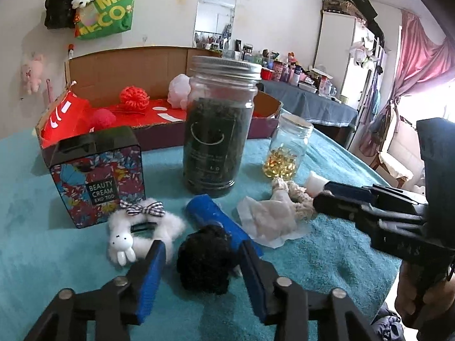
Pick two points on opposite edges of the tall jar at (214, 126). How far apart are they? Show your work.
Actual size ≈ 5.5 cm
Edge pixels: (184, 123), (248, 131)
Size in the image = sqrt((248 - 184)^2 + (131 - 123)^2) = 64 px
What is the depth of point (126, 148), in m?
0.12
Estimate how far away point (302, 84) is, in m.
1.09
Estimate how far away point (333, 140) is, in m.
1.37
